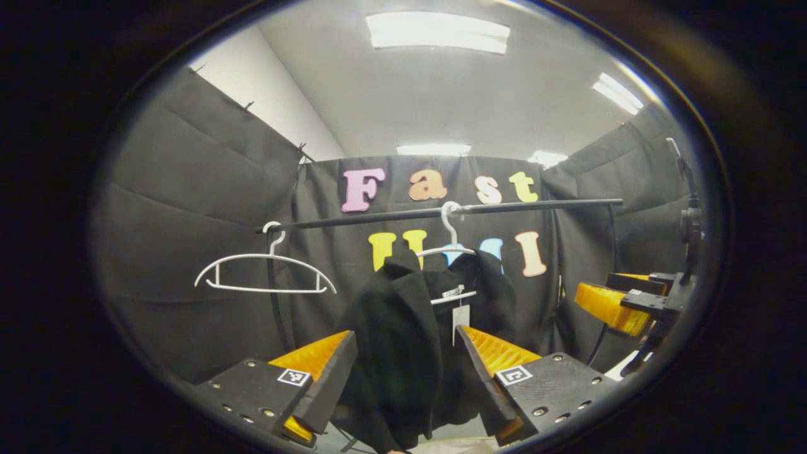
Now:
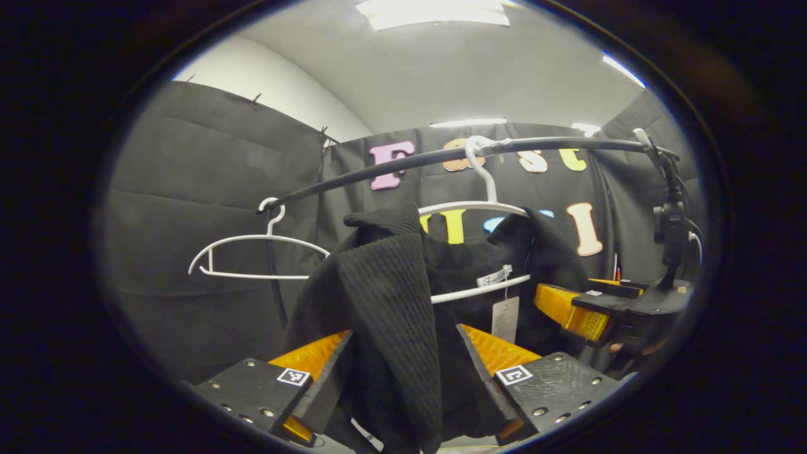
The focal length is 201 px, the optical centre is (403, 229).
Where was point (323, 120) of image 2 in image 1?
[300, 133]
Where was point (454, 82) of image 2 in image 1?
[429, 109]
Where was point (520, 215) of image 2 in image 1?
[470, 254]
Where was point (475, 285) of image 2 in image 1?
[441, 296]
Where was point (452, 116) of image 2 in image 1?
[420, 140]
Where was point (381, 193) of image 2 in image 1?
[351, 215]
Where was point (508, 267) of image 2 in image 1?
[461, 286]
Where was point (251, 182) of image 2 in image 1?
[234, 194]
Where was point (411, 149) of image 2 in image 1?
[382, 176]
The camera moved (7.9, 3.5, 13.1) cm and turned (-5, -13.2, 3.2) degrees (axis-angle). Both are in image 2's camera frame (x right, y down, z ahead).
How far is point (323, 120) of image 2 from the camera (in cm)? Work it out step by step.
Match in image 1: (300, 133)
Lens distortion: too large to triangulate
Depth by eye ≈ 168.3 cm
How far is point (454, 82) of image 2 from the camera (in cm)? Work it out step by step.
Match in image 1: (429, 109)
Lens distortion: too large to triangulate
Depth by eye ≈ 179.3 cm
